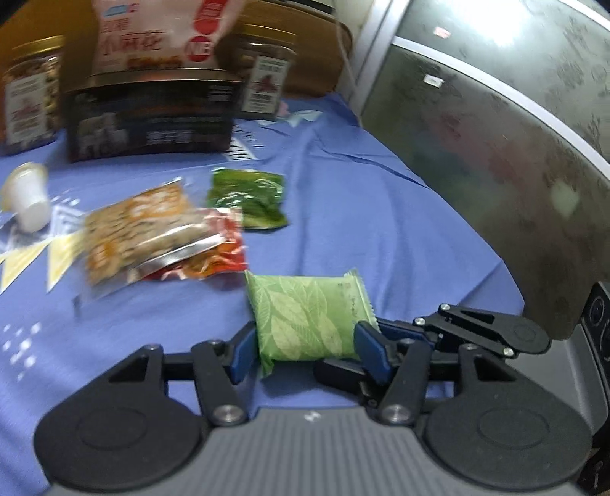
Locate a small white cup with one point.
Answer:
(28,198)

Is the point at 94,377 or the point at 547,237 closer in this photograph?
the point at 94,377

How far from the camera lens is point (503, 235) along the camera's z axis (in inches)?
17.27

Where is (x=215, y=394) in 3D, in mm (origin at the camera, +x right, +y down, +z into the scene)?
(-25, 34, 65)

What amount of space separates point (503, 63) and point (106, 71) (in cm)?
64.2

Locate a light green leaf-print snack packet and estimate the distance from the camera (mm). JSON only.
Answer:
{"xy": [309, 316], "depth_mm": 144}

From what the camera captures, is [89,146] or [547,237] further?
[547,237]

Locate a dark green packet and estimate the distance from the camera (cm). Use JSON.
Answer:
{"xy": [248, 202], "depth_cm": 22.6}

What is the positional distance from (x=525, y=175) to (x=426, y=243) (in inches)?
11.26

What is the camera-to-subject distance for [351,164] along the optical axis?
383 millimetres

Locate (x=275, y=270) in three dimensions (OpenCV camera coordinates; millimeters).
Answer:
(-25, 6, 197)

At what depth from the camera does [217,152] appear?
0.998ft

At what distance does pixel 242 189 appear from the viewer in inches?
9.31

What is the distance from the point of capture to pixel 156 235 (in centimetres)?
15.2

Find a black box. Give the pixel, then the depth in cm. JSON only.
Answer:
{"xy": [152, 114], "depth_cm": 23.1}

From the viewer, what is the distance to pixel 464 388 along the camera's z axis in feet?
0.21

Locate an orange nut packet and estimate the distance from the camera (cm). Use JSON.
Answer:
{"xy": [145, 232], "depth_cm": 15.0}

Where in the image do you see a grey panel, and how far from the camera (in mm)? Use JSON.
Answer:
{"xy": [495, 152], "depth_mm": 406}

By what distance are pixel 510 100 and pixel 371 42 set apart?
337 mm

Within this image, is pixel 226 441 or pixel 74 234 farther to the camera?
pixel 74 234

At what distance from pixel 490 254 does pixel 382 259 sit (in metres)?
0.22

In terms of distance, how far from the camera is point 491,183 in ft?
1.42

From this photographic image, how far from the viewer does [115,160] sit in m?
0.23
